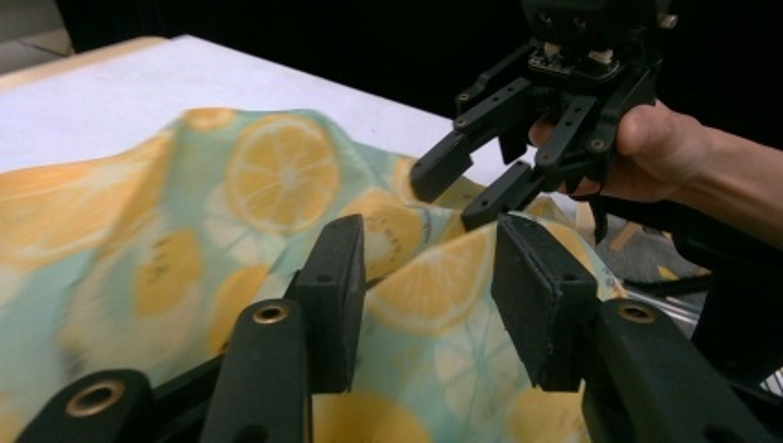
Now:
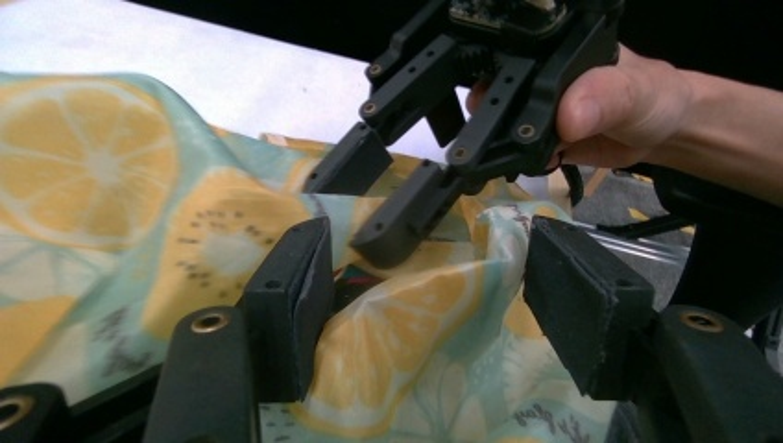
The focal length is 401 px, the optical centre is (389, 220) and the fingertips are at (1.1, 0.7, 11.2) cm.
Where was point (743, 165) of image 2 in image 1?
[755, 211]
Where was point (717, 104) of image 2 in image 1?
[733, 156]
